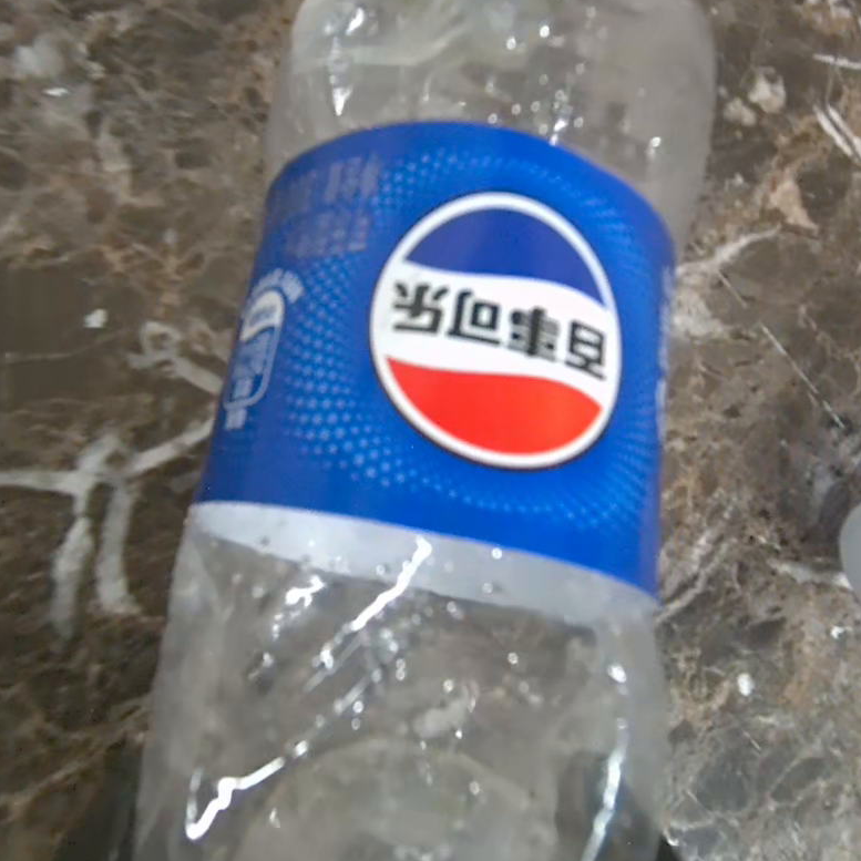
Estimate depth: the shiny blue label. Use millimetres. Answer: 72mm.
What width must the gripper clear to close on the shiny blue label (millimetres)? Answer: 47mm.
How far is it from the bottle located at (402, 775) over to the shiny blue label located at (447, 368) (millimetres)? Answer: 34mm.
